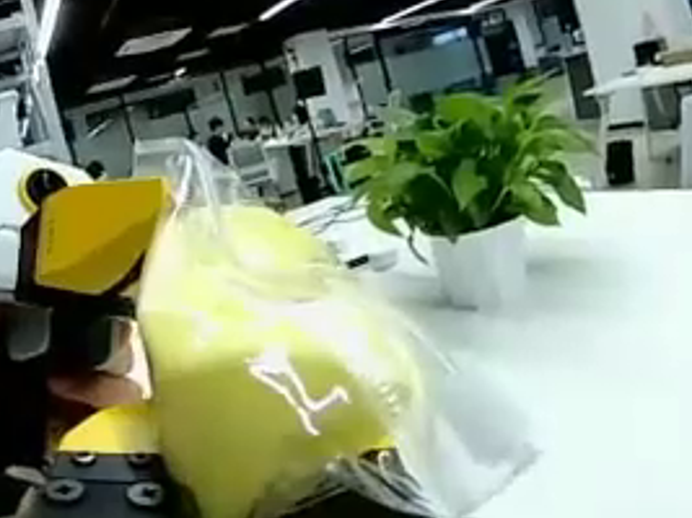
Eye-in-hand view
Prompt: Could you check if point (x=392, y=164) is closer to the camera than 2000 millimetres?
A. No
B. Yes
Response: B.

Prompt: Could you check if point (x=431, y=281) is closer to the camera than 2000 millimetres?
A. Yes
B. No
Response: A.

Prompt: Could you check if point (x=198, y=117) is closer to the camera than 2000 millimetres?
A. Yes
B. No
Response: B.

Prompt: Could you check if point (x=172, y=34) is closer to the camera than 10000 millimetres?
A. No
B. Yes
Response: B.

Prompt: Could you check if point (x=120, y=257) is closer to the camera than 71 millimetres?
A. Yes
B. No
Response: B.

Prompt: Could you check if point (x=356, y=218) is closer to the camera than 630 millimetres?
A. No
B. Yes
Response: A.

